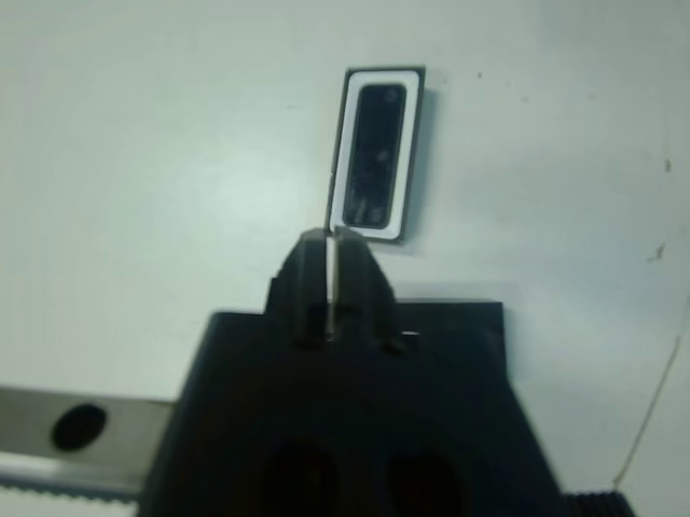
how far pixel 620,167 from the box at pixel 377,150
Close to 5.3 inches.
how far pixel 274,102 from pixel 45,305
Close to 10.0 inches.
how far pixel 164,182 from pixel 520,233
Close to 9.9 inches.
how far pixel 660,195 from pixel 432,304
Close to 5.3 inches.
